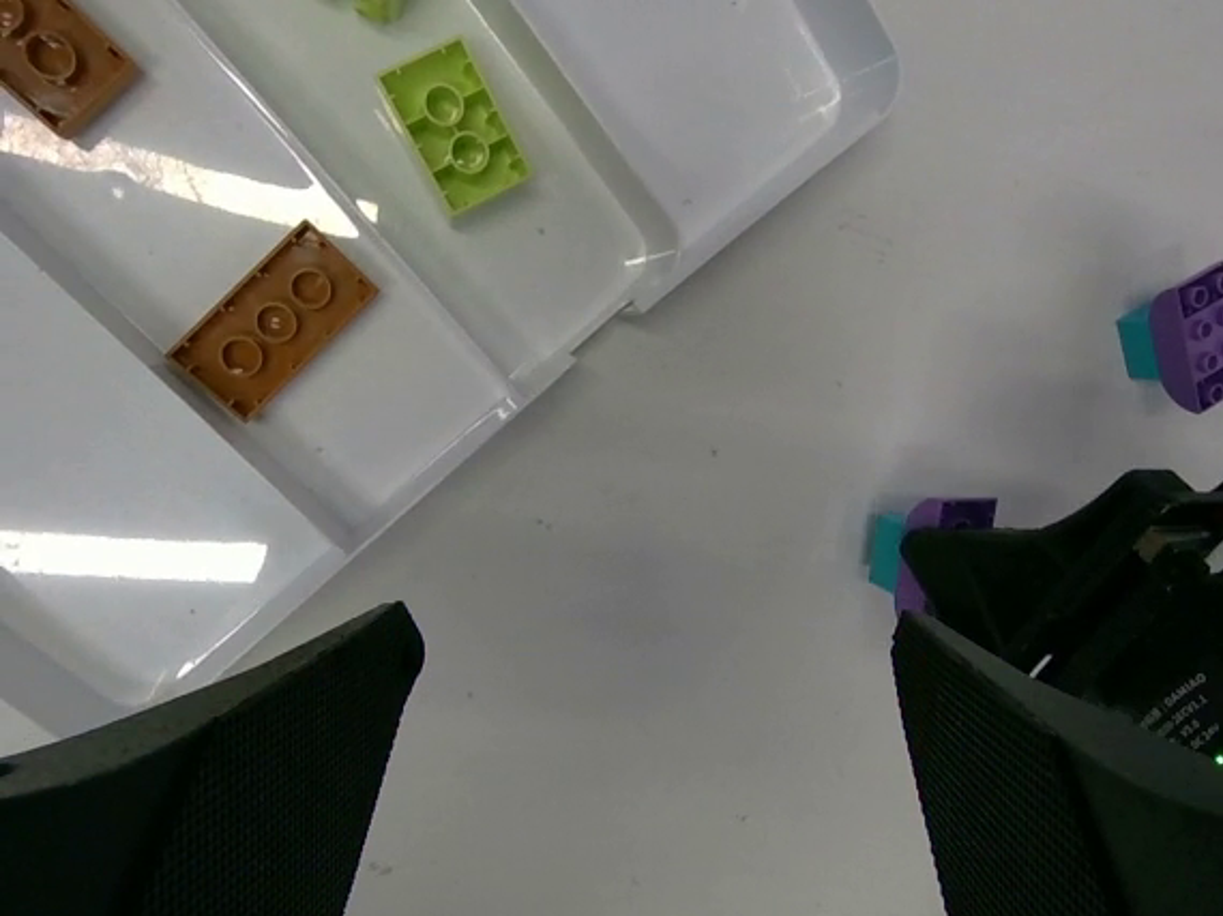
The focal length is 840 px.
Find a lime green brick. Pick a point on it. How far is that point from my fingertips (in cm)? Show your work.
Where the fingertips would meet: at (650, 620), depth ≈ 14.9 cm
Lime green brick: at (458, 131), depth ≈ 27.6 cm
Forward = object depth − fingertip depth = 27.6 − 14.9 = 12.7 cm
Right of the fingertips ≈ -6.9 cm
Down from the fingertips ≈ -14.6 cm
Distance = √(forward² + right² + down²) = √(12.7² + (-6.9)² + (-14.6)²) = 20.5 cm
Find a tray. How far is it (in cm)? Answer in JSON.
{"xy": [730, 84], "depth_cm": 32.1}
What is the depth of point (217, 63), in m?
0.27
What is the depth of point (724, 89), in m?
0.32
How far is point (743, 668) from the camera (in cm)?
38.4
